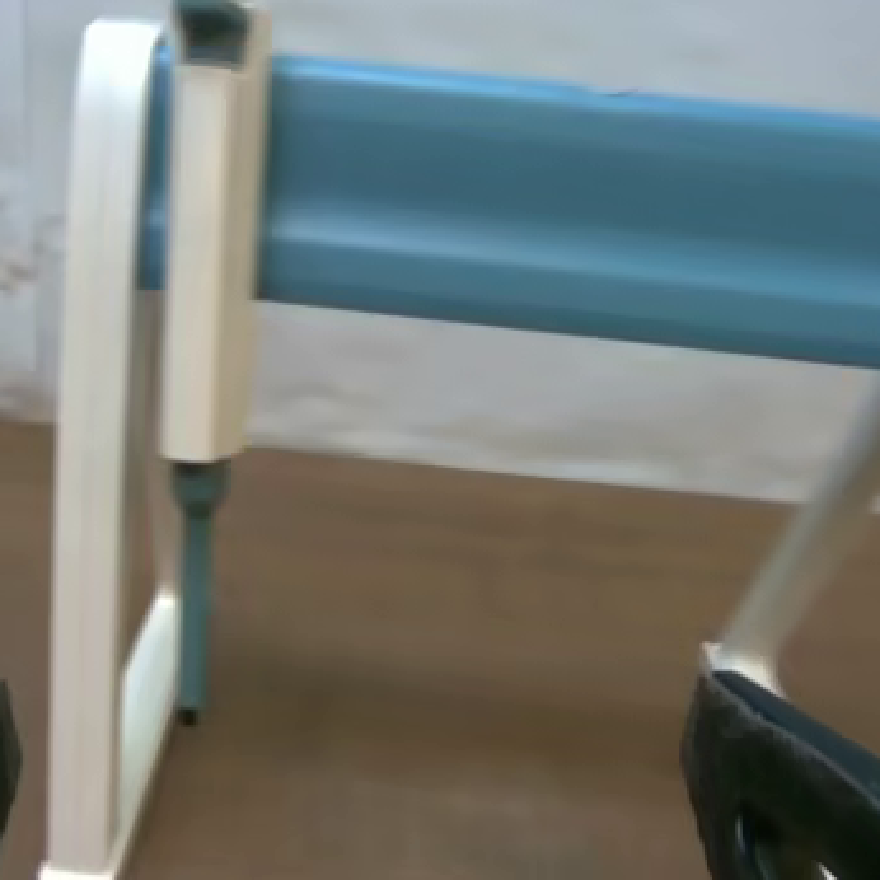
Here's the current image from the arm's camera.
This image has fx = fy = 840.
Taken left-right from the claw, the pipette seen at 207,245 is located 42 millimeters to the left.
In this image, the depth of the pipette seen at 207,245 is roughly 231 millimeters.
